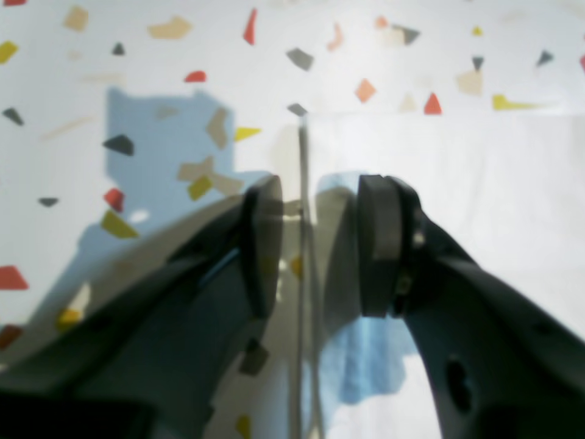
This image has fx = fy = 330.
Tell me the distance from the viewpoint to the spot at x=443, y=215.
128 mm
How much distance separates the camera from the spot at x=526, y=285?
122 mm
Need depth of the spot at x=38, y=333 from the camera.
134 mm
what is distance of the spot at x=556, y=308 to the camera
120 mm
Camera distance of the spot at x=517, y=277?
123 mm
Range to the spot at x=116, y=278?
135 mm
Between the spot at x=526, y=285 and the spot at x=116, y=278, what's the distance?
161 mm
